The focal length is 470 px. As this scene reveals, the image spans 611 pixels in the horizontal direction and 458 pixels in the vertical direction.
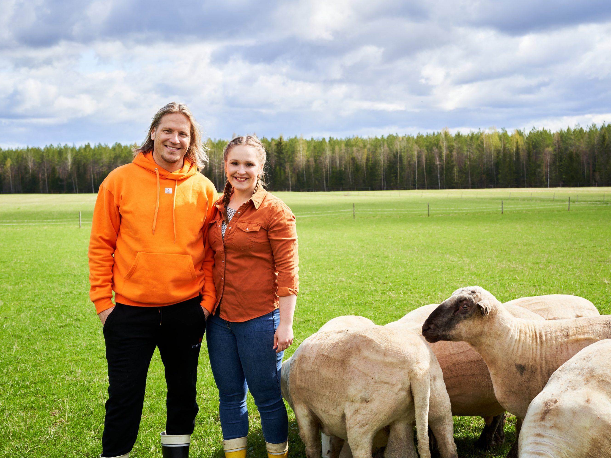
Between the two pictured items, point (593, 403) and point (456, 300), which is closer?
point (593, 403)

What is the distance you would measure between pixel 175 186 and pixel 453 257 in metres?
14.2

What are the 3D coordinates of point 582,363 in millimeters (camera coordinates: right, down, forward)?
(1622, 790, 2703)

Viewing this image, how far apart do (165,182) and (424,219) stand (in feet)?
102

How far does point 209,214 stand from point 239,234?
1.24ft

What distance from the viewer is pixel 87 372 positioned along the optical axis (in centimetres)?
675

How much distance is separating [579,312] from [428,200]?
174 feet

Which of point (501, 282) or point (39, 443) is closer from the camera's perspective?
point (39, 443)

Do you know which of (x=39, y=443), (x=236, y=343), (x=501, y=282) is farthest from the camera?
(x=501, y=282)

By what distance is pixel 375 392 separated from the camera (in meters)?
3.02

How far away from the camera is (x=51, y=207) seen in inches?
2008

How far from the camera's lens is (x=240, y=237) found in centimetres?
351

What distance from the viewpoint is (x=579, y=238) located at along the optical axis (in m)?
20.6

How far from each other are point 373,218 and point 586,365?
108ft

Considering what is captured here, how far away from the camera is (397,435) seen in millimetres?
3183

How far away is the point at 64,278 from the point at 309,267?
737 cm

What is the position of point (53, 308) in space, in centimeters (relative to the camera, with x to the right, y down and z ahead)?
(-561, 177, 1062)

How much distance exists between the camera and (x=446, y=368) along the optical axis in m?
3.74

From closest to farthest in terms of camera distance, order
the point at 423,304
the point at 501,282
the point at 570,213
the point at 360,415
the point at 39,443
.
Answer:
the point at 360,415
the point at 39,443
the point at 423,304
the point at 501,282
the point at 570,213

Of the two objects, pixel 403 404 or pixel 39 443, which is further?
pixel 39 443

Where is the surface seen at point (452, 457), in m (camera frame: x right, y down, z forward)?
(0.97, 1.51, 3.08)

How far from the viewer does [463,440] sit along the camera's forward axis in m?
4.36

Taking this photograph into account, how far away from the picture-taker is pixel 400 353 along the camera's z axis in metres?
3.08
